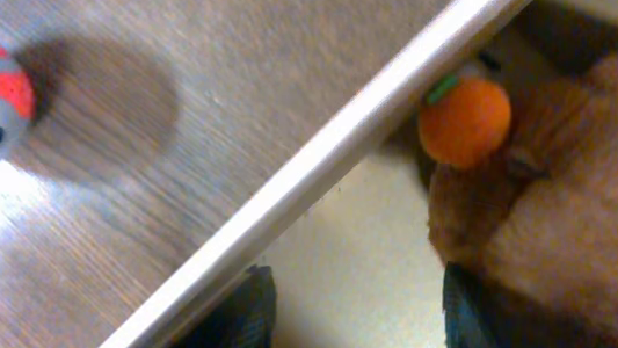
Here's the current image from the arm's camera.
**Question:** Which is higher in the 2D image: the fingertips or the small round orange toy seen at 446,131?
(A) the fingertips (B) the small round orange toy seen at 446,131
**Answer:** B

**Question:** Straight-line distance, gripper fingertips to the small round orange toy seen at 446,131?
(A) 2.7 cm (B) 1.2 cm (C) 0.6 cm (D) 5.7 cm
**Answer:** D

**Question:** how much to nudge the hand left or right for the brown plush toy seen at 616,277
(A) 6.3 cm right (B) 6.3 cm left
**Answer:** A

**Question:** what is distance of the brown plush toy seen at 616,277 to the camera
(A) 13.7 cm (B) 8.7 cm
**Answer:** B

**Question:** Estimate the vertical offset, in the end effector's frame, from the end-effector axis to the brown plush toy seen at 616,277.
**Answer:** 0.7 cm up

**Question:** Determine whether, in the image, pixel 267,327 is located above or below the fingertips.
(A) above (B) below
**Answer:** B

